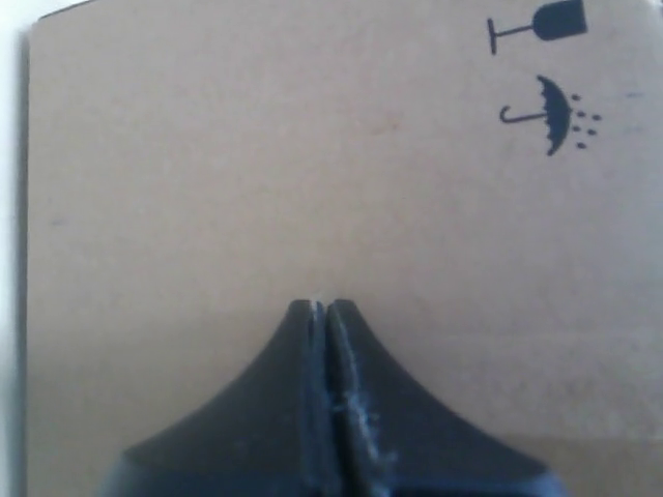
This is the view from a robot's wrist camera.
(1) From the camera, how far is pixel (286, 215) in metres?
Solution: 0.150 m
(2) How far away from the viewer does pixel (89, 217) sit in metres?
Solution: 0.174 m
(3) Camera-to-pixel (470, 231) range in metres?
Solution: 0.132 m
